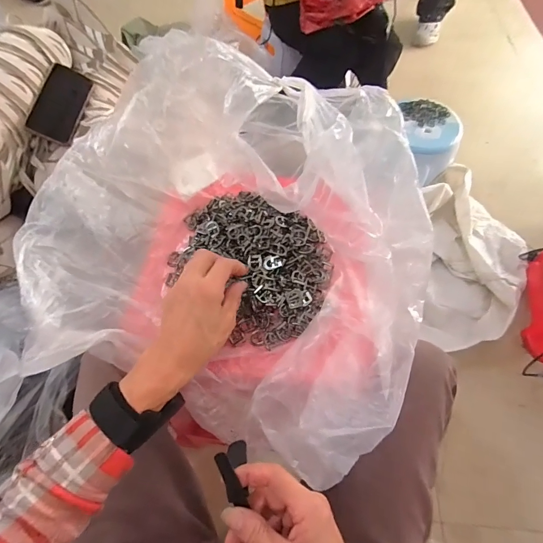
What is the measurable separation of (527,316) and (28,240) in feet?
3.471

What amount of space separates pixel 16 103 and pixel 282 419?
0.720 m

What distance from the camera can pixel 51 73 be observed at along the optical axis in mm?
678

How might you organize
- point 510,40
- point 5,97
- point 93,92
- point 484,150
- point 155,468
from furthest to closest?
point 510,40, point 484,150, point 93,92, point 5,97, point 155,468

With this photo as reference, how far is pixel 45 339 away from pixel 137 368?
0.091m

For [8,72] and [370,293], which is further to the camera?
[8,72]

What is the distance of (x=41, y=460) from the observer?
274mm

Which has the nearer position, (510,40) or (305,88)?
(305,88)

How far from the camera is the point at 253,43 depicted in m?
0.983

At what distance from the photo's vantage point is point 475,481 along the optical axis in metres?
0.757

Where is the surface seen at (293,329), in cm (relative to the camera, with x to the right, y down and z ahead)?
(2.4, 6.5, 39.9)

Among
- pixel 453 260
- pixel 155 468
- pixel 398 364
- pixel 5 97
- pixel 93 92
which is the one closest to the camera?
pixel 398 364

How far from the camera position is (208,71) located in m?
0.435

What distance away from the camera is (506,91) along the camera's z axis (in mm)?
1324

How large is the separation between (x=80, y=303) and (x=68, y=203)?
107mm

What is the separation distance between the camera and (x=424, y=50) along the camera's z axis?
151.7cm

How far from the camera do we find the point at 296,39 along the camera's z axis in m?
1.063

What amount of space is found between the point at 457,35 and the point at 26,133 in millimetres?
1740

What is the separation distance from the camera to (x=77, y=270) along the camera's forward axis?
36.6cm

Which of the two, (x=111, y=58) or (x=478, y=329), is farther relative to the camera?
(x=478, y=329)

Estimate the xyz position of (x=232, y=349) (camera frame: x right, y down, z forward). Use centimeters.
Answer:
(-4.4, 8.7, 39.7)

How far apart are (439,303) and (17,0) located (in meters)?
2.662

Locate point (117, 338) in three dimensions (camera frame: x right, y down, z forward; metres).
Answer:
(-0.155, 0.067, 0.354)
